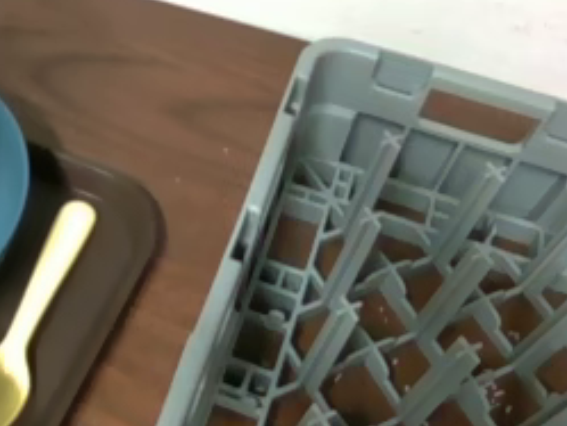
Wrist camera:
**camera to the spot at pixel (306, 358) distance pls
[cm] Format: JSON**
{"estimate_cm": 37.7}

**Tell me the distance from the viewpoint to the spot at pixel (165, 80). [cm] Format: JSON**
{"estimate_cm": 52.3}

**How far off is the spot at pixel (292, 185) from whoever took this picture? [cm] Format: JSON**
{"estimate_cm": 46.6}

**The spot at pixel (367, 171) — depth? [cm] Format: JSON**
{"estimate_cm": 45.9}

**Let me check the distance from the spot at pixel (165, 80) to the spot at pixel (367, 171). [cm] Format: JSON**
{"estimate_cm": 16.2}

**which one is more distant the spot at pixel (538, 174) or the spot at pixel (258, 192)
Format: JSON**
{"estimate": "spot at pixel (538, 174)"}

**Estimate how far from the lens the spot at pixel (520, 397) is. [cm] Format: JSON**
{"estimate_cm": 41.8}

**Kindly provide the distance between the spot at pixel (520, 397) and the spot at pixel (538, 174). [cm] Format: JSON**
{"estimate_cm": 12.7}

